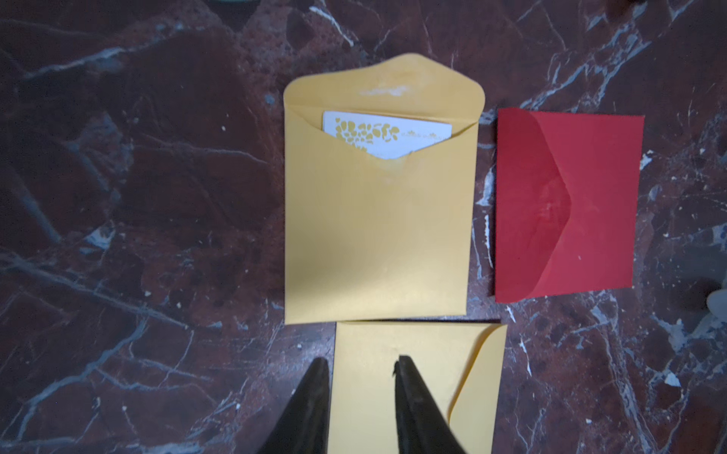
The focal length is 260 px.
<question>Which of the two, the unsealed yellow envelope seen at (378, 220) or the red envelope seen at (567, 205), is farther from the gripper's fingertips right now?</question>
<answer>red envelope</answer>
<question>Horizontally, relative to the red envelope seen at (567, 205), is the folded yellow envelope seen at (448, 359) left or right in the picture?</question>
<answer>left</answer>
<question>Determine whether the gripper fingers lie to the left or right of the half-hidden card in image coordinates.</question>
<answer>left</answer>
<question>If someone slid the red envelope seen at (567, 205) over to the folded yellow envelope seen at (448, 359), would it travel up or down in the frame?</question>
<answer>down</answer>
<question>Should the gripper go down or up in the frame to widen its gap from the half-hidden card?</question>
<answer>down</answer>
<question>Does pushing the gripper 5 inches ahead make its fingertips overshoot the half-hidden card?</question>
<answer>Yes.</answer>
